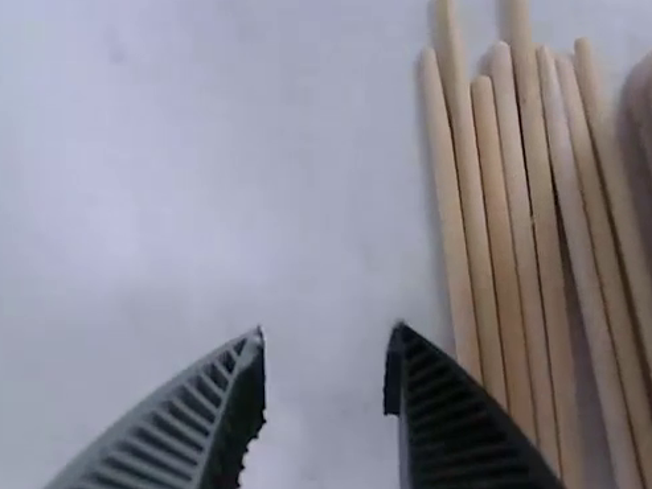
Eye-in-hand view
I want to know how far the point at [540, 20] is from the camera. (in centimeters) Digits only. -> 16.8
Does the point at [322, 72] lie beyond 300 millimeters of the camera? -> no
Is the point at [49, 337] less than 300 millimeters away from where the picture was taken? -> yes
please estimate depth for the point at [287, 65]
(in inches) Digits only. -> 6.8
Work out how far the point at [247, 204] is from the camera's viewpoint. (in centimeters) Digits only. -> 16.8
